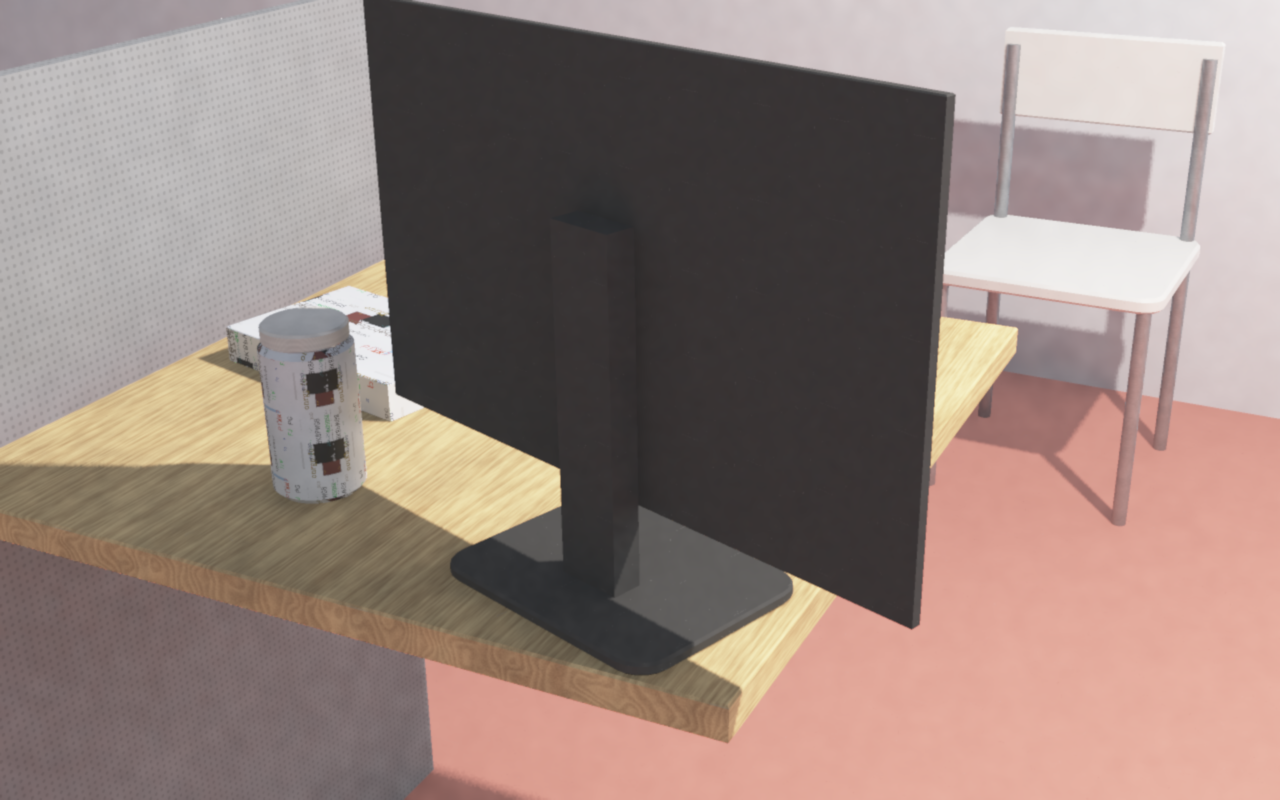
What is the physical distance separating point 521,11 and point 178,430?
2.76 meters

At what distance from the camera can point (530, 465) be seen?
4.358ft

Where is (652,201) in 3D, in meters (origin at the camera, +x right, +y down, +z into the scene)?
(0.008, -0.128, 0.994)

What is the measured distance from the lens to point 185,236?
162.4 cm

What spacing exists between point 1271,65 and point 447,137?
8.283 feet

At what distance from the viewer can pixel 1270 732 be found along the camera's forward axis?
234.2cm

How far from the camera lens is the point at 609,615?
1.08 m

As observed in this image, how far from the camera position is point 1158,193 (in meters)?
3.35

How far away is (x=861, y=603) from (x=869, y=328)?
0.18m

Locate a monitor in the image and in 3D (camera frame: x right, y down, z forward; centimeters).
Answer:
(667, 315), at (1.8, -5.6, 101.6)

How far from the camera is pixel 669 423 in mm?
1046

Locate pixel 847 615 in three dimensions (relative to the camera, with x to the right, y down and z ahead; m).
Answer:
(0.359, 0.373, 2.668)

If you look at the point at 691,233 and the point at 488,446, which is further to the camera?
the point at 488,446

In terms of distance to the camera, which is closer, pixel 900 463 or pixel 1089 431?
pixel 900 463

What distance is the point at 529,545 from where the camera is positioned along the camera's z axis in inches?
46.30

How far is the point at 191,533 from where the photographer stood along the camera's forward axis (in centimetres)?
122.3

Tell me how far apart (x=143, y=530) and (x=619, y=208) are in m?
0.49

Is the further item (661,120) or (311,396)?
(311,396)
